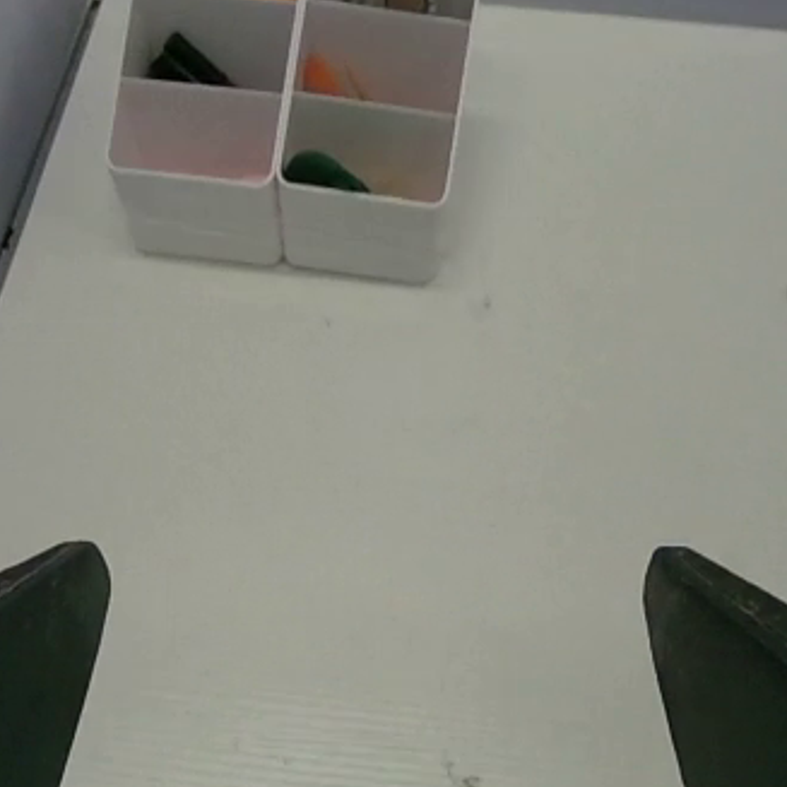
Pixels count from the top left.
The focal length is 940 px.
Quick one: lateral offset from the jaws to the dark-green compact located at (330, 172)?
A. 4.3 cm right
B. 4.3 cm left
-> B
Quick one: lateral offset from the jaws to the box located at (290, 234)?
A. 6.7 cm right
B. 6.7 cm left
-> B
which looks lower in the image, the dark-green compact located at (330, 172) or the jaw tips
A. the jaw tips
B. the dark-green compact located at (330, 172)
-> A
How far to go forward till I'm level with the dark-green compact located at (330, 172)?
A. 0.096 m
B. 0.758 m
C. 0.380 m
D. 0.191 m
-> C
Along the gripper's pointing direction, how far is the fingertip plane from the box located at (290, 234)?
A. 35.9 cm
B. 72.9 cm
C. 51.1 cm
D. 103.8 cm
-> A
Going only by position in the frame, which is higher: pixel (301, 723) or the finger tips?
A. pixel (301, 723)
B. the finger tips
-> B
